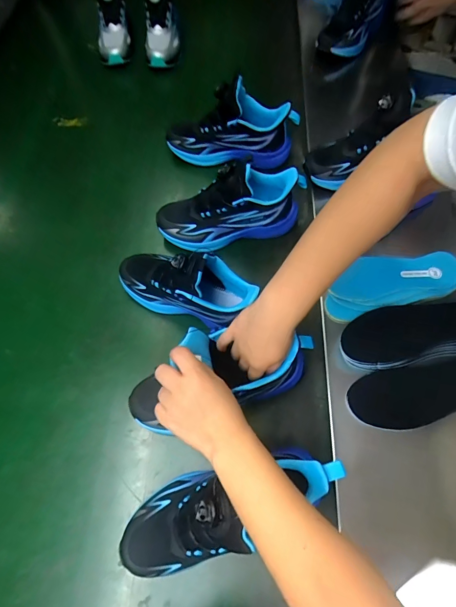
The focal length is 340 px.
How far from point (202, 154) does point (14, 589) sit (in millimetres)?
717

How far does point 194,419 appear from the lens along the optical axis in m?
0.323

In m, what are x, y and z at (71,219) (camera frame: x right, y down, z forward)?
(-0.312, -0.168, 0.681)

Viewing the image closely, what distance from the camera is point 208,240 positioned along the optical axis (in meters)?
0.579

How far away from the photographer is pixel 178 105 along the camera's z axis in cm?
100.5

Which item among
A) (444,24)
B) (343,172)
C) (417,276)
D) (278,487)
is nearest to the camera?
(278,487)

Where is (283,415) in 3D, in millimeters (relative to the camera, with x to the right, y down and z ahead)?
(78, 159, 479)

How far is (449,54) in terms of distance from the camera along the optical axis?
1.165 m

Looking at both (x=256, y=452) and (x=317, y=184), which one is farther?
(x=317, y=184)

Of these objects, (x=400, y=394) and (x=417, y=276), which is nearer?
(x=400, y=394)

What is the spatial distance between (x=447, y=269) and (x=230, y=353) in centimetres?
37.1

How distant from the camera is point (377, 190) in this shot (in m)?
0.283

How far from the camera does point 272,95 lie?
1014 mm

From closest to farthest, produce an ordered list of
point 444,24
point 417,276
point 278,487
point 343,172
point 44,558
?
point 278,487 → point 44,558 → point 417,276 → point 343,172 → point 444,24

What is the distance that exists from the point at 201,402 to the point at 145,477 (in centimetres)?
20.3

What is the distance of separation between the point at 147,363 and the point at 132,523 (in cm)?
20.7

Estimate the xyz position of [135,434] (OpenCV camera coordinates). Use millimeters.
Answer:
(-129, 183, 475)

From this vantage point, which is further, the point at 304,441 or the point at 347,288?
the point at 347,288

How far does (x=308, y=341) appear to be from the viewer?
41.4 centimetres

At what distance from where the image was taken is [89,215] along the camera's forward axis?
679 mm

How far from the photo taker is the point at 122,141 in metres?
0.721

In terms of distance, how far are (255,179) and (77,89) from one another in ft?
3.511

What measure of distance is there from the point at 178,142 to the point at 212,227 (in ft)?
0.726
